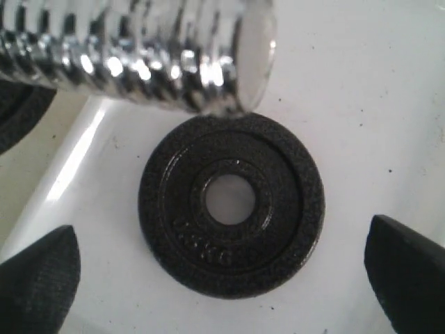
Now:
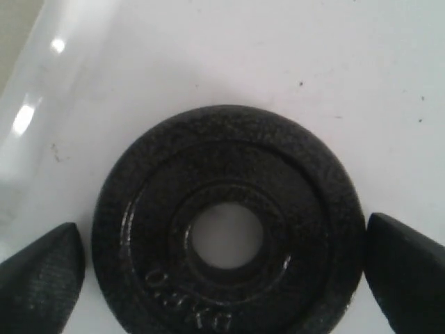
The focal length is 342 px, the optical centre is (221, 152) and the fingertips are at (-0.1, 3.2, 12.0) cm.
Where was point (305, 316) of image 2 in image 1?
[283, 253]
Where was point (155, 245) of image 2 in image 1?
[181, 200]
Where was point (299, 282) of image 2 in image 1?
[278, 230]
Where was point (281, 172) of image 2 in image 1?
[266, 153]
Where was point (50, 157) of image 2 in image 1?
[111, 145]
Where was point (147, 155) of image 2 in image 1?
[178, 139]
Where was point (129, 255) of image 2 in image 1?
[163, 207]
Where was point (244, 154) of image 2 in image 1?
[242, 140]
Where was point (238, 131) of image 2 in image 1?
[238, 124]
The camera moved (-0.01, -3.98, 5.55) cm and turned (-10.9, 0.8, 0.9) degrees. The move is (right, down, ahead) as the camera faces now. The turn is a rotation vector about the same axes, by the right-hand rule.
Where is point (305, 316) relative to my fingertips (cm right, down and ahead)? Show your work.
In image 1: (283, 253)
Lens distortion: small
Without the rotation = (283, 253) rotated by (10.9, -0.8, -0.9) degrees = (277, 184)
Shift in y = 184 - 316 = -132 px
Pixels from centre = 184 - 152 = 32 px
Depth = (focal length * move down - pixels from centre * move ahead) / shift = (342 * (-3.98) - 32 * 5.55) / (-132) = (-1361.16 - 177.6) / (-132) = -1538.76 / (-132) = 11.7 cm
Right of the camera = (x - centre x) * depth / focal length = (305 - 221) * 11.7 / 342 = 2.9 cm
Down from the camera = (y - centre y) * depth / focal length = (316 - 152) * 11.7 / 342 = 5.6 cm
Offset = (right, down, depth) - fingertips = (2.9, 5.6, 11.7) - (-0.1, 3.2, 12.0) = (3.0, 2.4, -0.3) cm
Between the fingers? no
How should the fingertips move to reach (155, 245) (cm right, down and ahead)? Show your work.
In image 1: (181, 200)
Lens distortion: small
Without the rotation = (181, 200) rotated by (10.9, -0.8, -0.9) degrees = (177, 135)
Shift in y = 135 - 245 = -110 px
Pixels from centre = 135 - 152 = -17 px
Depth = (focal length * move down - pixels from centre * move ahead) / shift = (342 * (-3.98) - (-17) * 5.55) / (-110) = (-1361.16 - (-94.35)) / (-110) = -1266.81 / (-110) = 11.5 cm
Right of the camera = (x - centre x) * depth / focal length = (155 - 221) * 11.5 / 342 = -2.2 cm
Down from the camera = (y - centre y) * depth / focal length = (245 - 152) * 11.5 / 342 = 3.1 cm
Offset = (right, down, depth) - fingertips = (-2.2, 3.1, 11.5) - (-0.1, 3.2, 12.0) = (-2.1, -0.1, -0.5) cm
Between the fingers? maybe
